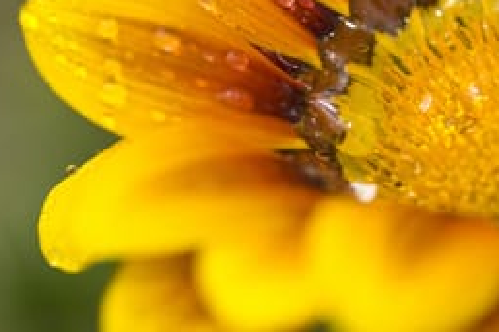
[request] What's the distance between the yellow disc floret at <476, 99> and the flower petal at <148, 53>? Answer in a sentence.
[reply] They're about 2.4 centimeters apart.
